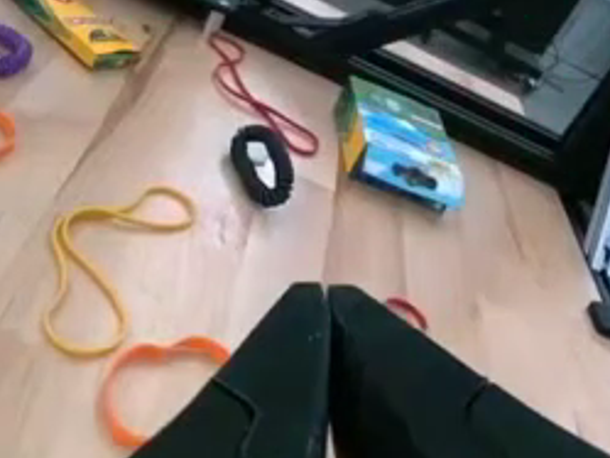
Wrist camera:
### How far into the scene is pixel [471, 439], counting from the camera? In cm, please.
6.5 cm

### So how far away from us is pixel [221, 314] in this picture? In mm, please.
345 mm

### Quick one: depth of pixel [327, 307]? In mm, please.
97 mm

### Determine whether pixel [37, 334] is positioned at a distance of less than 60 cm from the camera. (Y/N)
Y

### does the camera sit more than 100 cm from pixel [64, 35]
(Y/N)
N

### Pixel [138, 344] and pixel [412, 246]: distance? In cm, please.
20.8 cm

